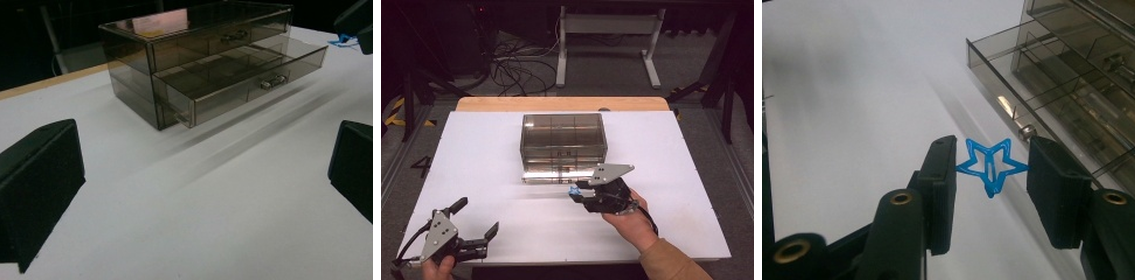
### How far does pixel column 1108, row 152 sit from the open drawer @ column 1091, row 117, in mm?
32

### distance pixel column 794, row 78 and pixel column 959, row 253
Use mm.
256

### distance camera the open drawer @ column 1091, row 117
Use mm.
204

